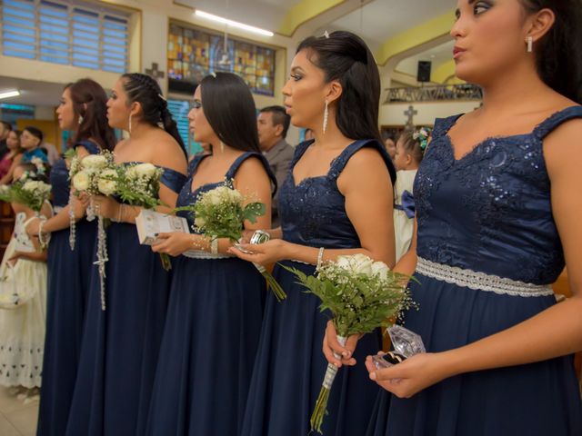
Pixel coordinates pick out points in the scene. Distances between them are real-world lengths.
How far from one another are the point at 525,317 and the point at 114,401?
2077 mm

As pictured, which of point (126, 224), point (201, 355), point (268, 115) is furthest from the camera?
point (268, 115)

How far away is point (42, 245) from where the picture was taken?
10.9ft

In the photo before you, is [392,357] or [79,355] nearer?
[392,357]

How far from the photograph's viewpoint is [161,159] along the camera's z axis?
2.68 metres

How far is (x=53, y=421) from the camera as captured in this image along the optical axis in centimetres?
270

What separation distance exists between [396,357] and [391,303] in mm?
123

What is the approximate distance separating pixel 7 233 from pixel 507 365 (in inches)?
224

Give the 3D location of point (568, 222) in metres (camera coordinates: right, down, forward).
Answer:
(0.55, 0.01, 1.00)

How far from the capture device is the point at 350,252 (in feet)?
5.52

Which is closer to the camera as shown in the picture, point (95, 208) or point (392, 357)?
point (392, 357)

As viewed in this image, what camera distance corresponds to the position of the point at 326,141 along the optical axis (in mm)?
1888

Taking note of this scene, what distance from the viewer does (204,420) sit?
2.10 metres

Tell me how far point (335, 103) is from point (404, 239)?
2.24m

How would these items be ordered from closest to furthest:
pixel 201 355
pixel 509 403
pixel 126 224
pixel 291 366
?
pixel 509 403 → pixel 291 366 → pixel 201 355 → pixel 126 224

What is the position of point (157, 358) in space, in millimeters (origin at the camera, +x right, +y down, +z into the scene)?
(-662, 698, 2502)

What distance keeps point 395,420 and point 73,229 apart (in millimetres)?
2139

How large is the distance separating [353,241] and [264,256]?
32cm

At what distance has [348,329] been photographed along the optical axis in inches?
47.6

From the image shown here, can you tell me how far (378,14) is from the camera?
12.3m

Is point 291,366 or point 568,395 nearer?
point 568,395

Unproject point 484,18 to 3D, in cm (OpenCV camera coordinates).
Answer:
(43, -44, 112)

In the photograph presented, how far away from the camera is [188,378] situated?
2166 millimetres
